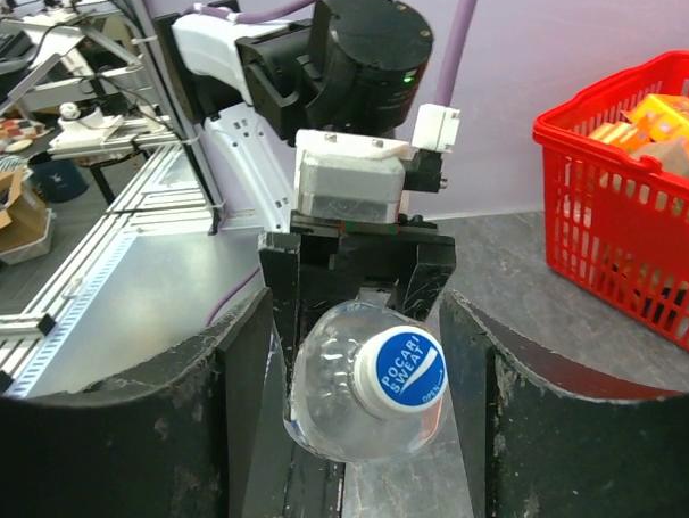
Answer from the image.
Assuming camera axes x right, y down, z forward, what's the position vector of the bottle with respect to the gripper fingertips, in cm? 0.4, 3.7, 0.7
